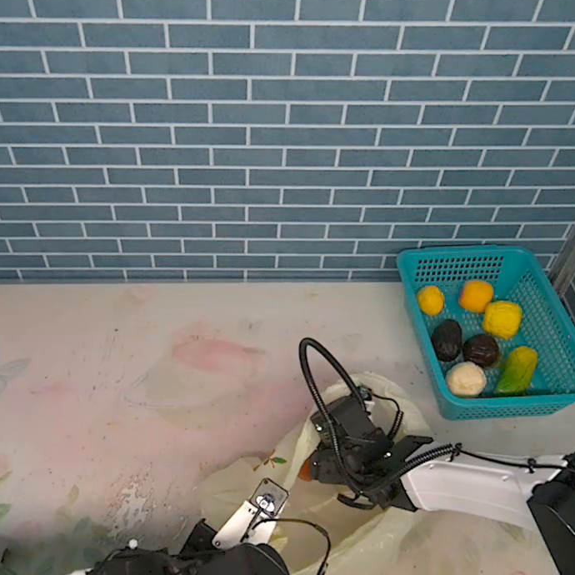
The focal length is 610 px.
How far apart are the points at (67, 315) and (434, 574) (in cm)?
79.1
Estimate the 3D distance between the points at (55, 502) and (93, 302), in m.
0.428
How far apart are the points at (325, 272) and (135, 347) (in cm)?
41.8
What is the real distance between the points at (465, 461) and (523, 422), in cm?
48.8
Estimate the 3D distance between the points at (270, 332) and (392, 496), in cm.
52.2
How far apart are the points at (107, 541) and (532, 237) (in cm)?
96.1
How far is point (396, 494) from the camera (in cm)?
69.4
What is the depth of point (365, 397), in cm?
86.6
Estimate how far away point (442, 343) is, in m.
1.086
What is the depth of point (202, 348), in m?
1.141
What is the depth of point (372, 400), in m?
0.868
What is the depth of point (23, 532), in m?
0.909
